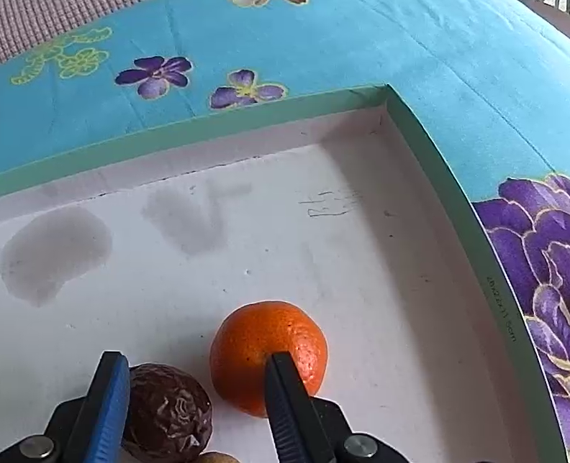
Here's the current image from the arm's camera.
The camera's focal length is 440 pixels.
> Can you tell me which is farther away, the spot at pixel (162, 338) or the spot at pixel (131, 18)?
The spot at pixel (131, 18).
> Estimate how far the spot at pixel (390, 8) lies from the spot at pixel (415, 1) in the physical scene. No need to be exact.
Approx. 27 mm.
> distance from camera to the spot at pixel (70, 54)? No need to be exact.
Approx. 277 mm.
> Estimate the true distance between the spot at pixel (131, 18) and the spot at pixel (481, 305). No need to be exact.
Approx. 306 mm.
> From where the camera stands, is the spot at pixel (481, 305) or the spot at pixel (390, 8) closer?
The spot at pixel (481, 305).
> What is the depth value of the spot at pixel (415, 1)? No need to be exact.
Approx. 301 mm.
> Find the depth of the spot at pixel (106, 40). No need to be exact.
Approx. 284 mm.
